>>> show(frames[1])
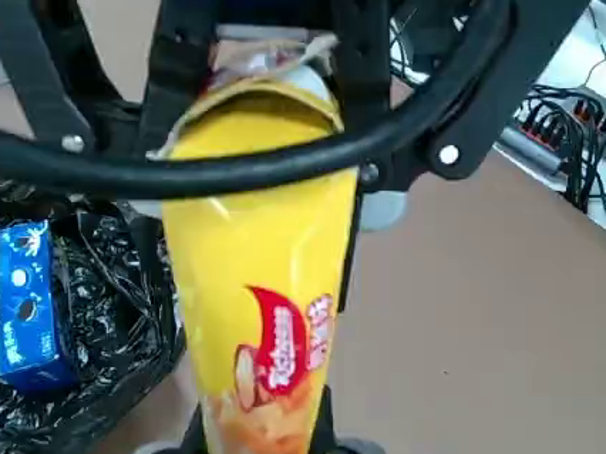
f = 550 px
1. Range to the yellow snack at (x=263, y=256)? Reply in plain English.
The yellow snack at (x=263, y=256) lies at roughly 80 millimetres from the camera.
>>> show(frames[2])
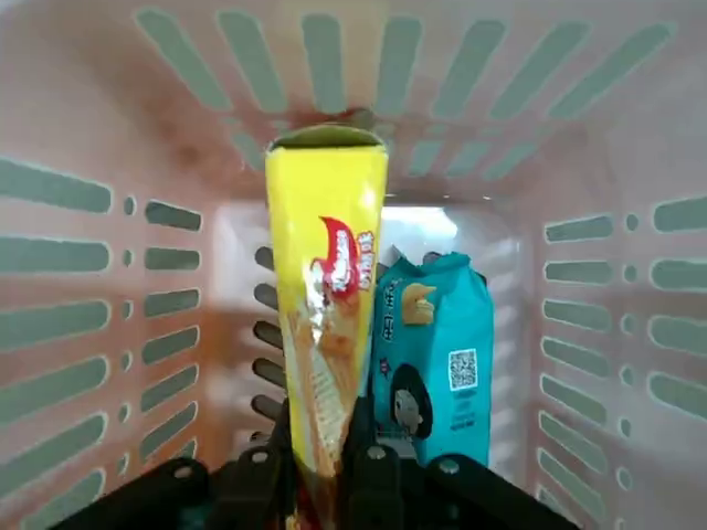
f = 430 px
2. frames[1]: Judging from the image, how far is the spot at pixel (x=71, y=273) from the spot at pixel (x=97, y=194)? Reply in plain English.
The spot at pixel (x=71, y=273) and the spot at pixel (x=97, y=194) are 607 millimetres apart.
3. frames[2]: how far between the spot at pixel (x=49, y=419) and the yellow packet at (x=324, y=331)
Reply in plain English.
The actual distance between the spot at pixel (x=49, y=419) and the yellow packet at (x=324, y=331) is close to 72 millimetres.
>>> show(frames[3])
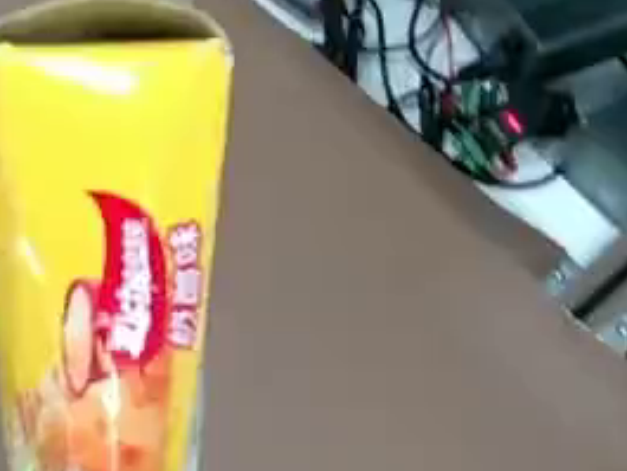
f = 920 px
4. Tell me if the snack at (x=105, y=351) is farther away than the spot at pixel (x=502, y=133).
nope
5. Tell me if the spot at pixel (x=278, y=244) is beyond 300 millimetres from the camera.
yep
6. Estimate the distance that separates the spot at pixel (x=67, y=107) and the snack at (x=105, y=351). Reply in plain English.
Measured point to point, the spot at pixel (x=67, y=107) and the snack at (x=105, y=351) are 29 millimetres apart.
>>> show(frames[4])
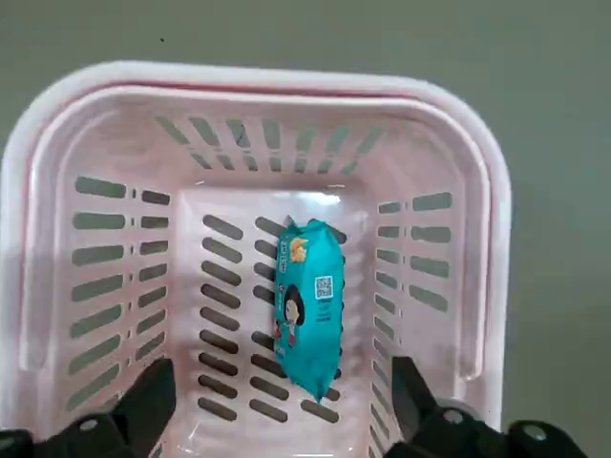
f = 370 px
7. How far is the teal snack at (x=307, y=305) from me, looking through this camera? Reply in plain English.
Relative to the camera, the teal snack at (x=307, y=305) sits at a depth of 246 millimetres.
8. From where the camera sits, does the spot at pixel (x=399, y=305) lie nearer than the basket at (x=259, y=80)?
nope
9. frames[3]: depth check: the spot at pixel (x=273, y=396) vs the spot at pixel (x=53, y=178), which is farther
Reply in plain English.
Of the spot at pixel (x=273, y=396) and the spot at pixel (x=53, y=178), the one farther from the camera is the spot at pixel (x=273, y=396).
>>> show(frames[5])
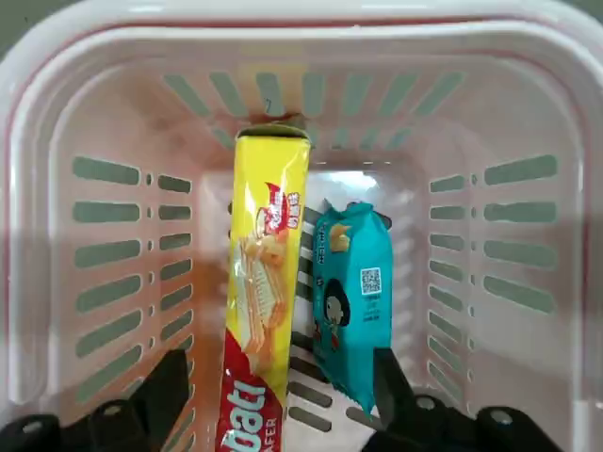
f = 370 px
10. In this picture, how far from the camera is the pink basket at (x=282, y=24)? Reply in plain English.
The camera depth at the pink basket at (x=282, y=24) is 103 millimetres.
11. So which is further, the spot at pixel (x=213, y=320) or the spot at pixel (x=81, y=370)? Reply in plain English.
Between the spot at pixel (x=213, y=320) and the spot at pixel (x=81, y=370), the more distant from the lens is the spot at pixel (x=213, y=320).
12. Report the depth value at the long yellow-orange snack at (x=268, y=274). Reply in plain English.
The estimated depth of the long yellow-orange snack at (x=268, y=274) from the camera is 159 millimetres.
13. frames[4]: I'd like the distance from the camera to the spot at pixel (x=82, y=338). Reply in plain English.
Seen from the camera, the spot at pixel (x=82, y=338) lies at a depth of 172 millimetres.
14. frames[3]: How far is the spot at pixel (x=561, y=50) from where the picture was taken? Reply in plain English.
The camera sees the spot at pixel (x=561, y=50) at a depth of 772 millimetres.
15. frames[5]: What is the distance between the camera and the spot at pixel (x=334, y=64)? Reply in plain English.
Along the camera's viewing axis, the spot at pixel (x=334, y=64) is 118 millimetres out.
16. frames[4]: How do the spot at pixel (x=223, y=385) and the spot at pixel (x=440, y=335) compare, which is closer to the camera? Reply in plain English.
Measured from the camera, the closer of the spot at pixel (x=223, y=385) and the spot at pixel (x=440, y=335) is the spot at pixel (x=440, y=335).
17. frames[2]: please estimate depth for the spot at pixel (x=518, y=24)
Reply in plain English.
The camera sees the spot at pixel (x=518, y=24) at a depth of 82 millimetres.
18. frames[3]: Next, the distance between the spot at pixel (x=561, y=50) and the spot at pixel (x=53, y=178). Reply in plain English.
distance from the spot at pixel (x=561, y=50) to the spot at pixel (x=53, y=178) is roughly 717 millimetres
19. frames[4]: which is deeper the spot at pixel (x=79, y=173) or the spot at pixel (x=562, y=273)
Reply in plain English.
From the camera's viewpoint, the farther of the spot at pixel (x=79, y=173) and the spot at pixel (x=562, y=273) is the spot at pixel (x=562, y=273).
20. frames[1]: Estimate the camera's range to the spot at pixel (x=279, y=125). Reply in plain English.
The z-distance from the camera to the spot at pixel (x=279, y=125) is 82 millimetres.
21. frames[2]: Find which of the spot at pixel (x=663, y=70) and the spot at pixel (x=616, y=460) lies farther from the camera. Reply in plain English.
In terms of distance to the camera, between the spot at pixel (x=663, y=70) and the spot at pixel (x=616, y=460) the larger belongs to the spot at pixel (x=616, y=460).
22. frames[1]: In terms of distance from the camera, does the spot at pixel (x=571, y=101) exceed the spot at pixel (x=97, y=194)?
yep
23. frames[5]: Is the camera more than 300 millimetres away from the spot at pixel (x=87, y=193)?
nope
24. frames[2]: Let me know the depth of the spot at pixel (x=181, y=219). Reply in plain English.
Measured from the camera, the spot at pixel (x=181, y=219) is 172 millimetres away.
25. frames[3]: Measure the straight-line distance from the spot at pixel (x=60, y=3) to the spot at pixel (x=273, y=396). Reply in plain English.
The direct distance between the spot at pixel (x=60, y=3) and the spot at pixel (x=273, y=396) works out to 518 millimetres.
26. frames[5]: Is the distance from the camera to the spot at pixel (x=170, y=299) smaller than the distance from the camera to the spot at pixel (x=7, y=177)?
nope
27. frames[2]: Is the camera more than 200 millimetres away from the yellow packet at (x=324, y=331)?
nope
